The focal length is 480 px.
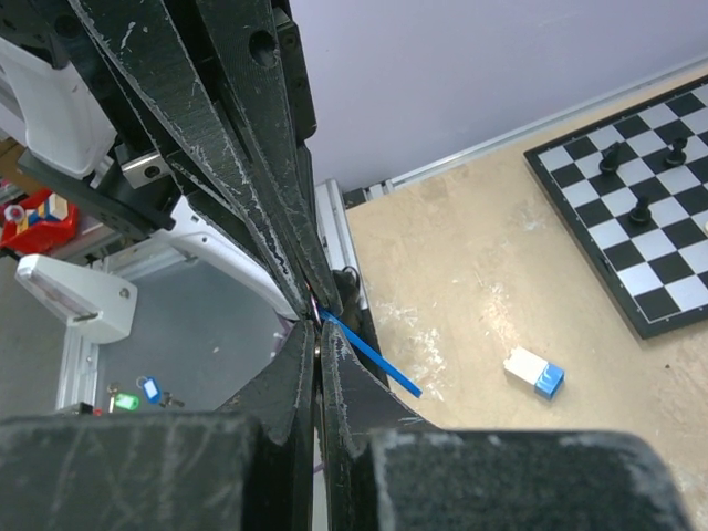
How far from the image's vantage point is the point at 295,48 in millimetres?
165

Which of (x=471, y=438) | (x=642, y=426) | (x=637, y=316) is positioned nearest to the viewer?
(x=471, y=438)

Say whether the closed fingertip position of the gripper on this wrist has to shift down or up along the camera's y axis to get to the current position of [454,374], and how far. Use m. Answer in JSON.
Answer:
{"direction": "down", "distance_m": 0.113}

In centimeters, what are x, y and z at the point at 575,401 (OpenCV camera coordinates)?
(25.6, 15.7, 56.8)

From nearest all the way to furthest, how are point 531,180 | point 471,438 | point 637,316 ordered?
point 471,438 < point 637,316 < point 531,180

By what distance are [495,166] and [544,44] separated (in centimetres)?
18.2

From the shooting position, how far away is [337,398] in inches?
3.36

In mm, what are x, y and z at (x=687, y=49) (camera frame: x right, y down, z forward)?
(505, -328, 760)

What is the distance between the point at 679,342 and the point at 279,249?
1.907 feet

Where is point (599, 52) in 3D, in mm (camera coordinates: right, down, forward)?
(364, -317, 739)

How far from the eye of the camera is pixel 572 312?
2.025 feet

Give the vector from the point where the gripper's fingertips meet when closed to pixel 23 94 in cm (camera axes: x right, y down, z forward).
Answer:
(-22.1, -14.9, 17.5)

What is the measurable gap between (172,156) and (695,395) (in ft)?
1.95

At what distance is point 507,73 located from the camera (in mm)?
740

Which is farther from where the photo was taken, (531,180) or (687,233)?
(531,180)

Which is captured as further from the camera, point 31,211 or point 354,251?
point 31,211

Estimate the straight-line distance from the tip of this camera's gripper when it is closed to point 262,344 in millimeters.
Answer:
613

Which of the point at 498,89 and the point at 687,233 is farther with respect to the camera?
the point at 498,89

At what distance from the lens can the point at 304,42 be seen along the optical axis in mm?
648

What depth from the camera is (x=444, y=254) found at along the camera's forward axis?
0.72 m

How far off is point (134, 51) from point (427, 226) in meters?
0.65

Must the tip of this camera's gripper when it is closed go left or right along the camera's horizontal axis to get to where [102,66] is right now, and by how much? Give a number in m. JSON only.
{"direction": "left", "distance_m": 0.064}

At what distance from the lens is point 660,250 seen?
1.976ft

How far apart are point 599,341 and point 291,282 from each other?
1.806 feet

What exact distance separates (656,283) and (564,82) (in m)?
0.36

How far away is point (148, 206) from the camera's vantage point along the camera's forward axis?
450 mm

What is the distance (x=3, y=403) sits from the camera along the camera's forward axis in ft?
6.40
